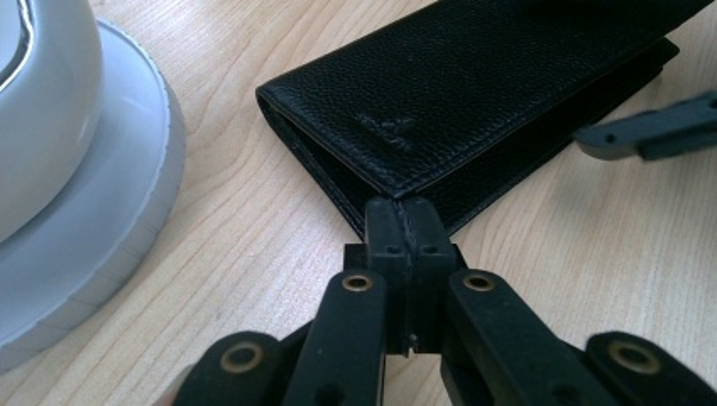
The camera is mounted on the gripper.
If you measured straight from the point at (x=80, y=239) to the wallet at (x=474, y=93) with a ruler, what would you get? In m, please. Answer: 0.145 metres.
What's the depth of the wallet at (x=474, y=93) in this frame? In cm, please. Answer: 13.1 centimetres.
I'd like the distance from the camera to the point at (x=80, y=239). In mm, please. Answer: 124 millimetres.
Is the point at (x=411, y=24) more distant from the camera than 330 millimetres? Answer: No.
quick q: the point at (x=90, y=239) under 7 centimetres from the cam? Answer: No.
